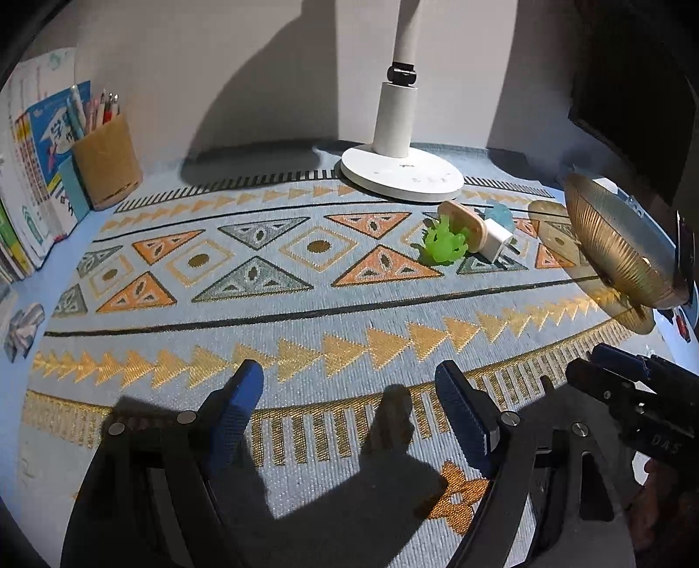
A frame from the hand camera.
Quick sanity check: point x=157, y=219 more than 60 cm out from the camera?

no

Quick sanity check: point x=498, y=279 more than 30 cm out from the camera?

no

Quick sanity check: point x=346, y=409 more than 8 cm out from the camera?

yes

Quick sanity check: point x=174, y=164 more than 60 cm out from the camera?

no

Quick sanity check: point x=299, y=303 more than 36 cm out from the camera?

no

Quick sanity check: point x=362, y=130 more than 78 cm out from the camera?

no

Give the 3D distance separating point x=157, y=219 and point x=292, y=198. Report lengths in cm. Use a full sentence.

From point x=157, y=219 to point x=292, y=198 it is 15.5 cm.

